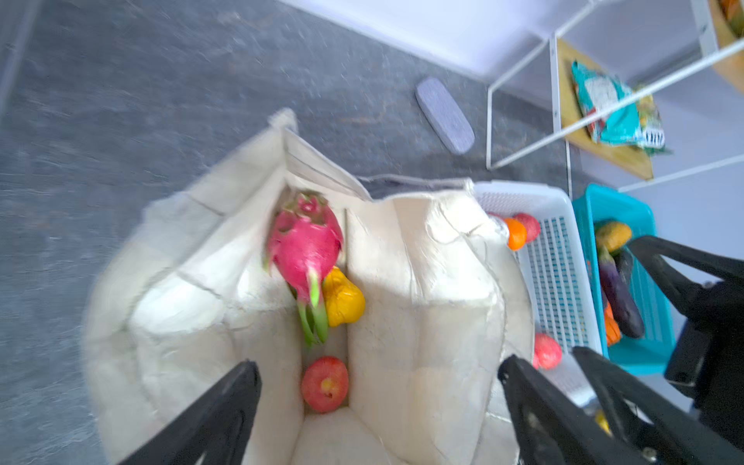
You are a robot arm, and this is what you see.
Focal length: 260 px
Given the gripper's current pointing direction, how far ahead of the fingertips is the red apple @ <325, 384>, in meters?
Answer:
0.154
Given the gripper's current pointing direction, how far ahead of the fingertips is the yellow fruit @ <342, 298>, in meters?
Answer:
0.214
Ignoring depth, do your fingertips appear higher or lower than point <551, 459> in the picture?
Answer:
higher
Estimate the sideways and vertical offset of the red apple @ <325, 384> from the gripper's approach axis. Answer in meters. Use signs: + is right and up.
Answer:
[-0.061, -0.227]
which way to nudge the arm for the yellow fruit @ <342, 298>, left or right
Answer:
left
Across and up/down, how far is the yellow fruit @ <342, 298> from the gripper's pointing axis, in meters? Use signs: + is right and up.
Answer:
[-0.040, -0.147]
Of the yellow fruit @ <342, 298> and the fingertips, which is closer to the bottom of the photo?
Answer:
the fingertips
